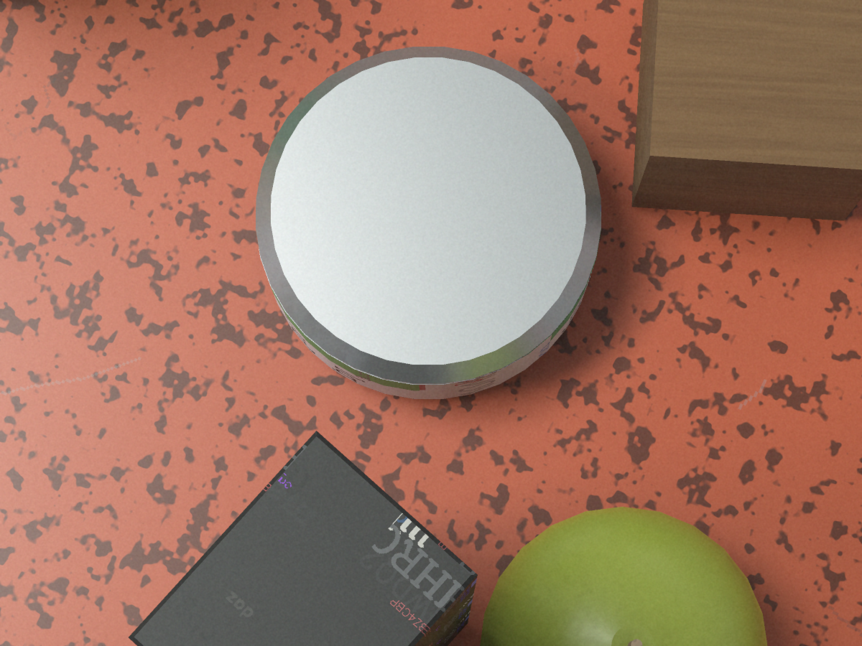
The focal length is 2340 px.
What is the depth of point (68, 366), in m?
0.60
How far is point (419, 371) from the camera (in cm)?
56.4
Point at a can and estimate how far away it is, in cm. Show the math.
Location: (428, 222)
Edge pixels: (428, 47), (428, 398)
Span in the image = 398 - 47 = 351 px
True span ~ 8.7 cm
Distance = focal length * true span / span in the image = 2340 * 8.7 / 351 = 58.0 cm
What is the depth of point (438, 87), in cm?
57.5
